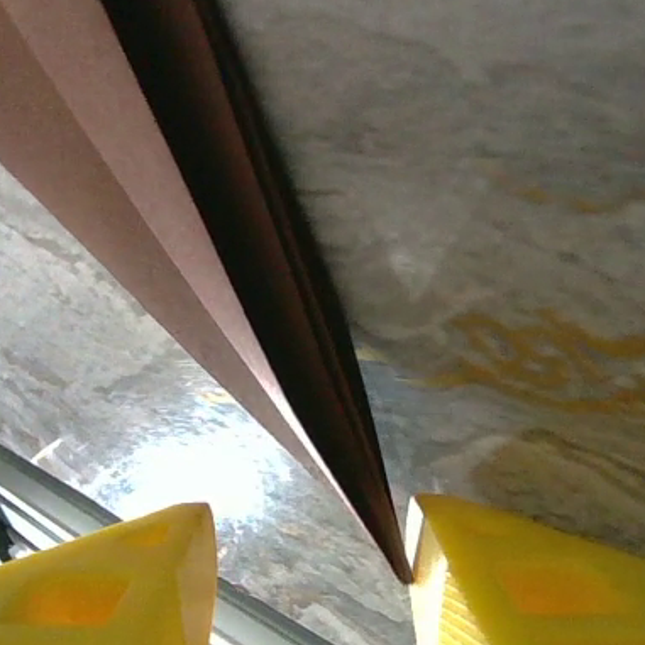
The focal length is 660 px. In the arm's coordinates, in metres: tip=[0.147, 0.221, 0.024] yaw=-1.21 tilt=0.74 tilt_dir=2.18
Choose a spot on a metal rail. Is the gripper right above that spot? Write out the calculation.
Metal rail: pixel (256, 644)
Spot straight below the gripper: (333, 508)
Gap right in the picture ≈ -0.033 m
Gap up in the picture ≈ -0.096 m
Picture right, in the arm's axes = (cos(yaw), sin(yaw)) = (cos(-1.21), sin(-1.21)) = (0.353, -0.936)
Picture up, in the arm's axes = (-sin(yaw), cos(yaw)) = (0.936, 0.353)
Move = gap right × picture right + gap up × picture up = -0.033 × (0.353, -0.936) + (-0.096) × (0.936, 0.353) = (-0.102, -0.003) m
Target = tip + move = (0.147, 0.221) + (-0.102, -0.003) = (0.045, 0.218) m
Length of the move = √((-0.102)² + (-0.003)²) = 0.102 m
Lined up (within 0.02 m)? 0.102 ≥ 0.02, so no
